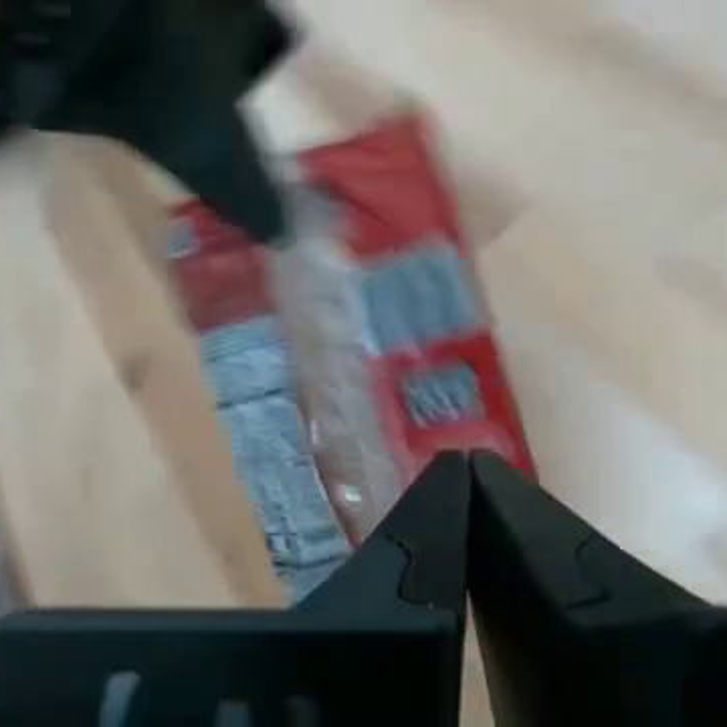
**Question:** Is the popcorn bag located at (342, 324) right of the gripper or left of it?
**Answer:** Left.

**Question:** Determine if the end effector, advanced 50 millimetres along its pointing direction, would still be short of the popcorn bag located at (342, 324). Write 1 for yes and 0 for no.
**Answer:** 1

